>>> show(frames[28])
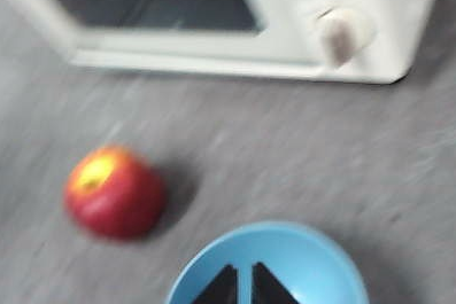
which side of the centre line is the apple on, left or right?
left
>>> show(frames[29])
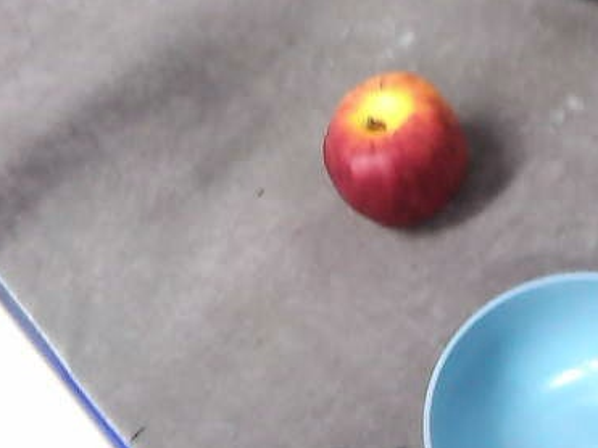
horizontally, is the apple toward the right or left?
right
